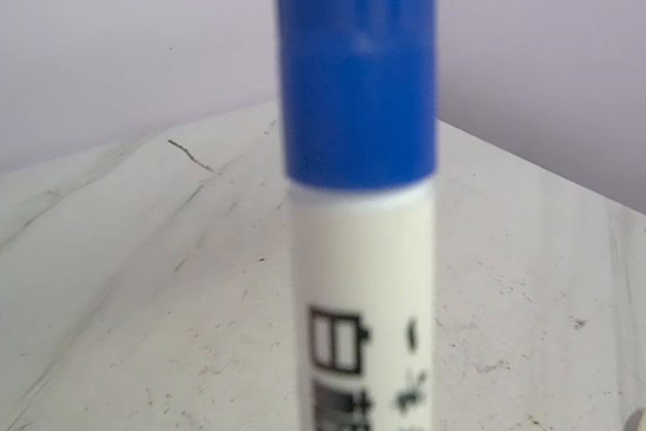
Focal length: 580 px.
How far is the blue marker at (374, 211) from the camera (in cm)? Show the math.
Real span ≈ 1.2 cm
Opposite edges: (291, 211), (433, 211)
Span in pixels = 433 - 291 = 142 px
Depth = focal length * real span / span in pixels = 580 * 1.2 / 142 = 4.9 cm
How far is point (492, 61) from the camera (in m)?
0.667
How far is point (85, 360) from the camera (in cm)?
31.8
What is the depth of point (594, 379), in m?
0.355
